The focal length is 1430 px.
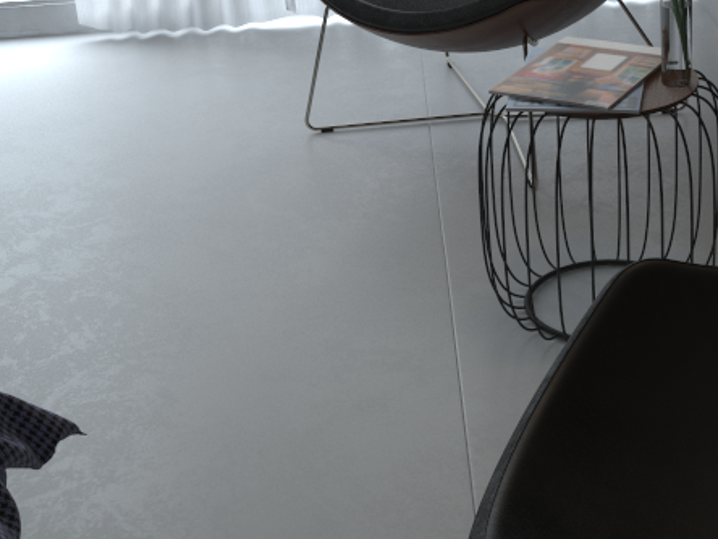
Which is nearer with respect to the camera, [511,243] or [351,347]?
[351,347]

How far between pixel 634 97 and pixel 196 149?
1414mm

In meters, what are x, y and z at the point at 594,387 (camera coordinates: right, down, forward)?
(0.27, 0.14, 1.67)

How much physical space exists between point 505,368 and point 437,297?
29cm

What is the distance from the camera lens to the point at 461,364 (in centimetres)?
247

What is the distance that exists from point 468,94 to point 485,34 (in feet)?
2.14

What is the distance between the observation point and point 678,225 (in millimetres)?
2857

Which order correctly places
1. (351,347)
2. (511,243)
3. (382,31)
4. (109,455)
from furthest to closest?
1. (382,31)
2. (511,243)
3. (351,347)
4. (109,455)

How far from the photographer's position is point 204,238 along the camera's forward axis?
118 inches

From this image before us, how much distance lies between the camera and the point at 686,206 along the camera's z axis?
2.93 m

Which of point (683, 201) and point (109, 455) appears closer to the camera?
point (109, 455)

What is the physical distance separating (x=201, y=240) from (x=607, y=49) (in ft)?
3.17

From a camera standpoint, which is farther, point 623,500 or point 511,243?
point 511,243

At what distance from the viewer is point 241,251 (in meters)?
2.93

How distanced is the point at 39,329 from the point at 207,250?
0.39 m

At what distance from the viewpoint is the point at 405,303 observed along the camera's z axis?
105 inches

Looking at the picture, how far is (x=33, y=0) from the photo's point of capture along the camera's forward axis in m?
4.31

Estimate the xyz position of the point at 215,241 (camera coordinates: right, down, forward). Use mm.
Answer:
(-289, -59, 2986)

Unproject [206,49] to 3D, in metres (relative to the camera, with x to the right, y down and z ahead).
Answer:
(-0.43, -0.63, 4.12)

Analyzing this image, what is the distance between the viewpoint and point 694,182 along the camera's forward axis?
3.03m

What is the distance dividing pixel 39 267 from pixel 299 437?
2.86 feet

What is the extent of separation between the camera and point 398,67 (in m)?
3.86

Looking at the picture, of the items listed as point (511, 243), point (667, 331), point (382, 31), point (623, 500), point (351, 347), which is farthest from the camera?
point (382, 31)
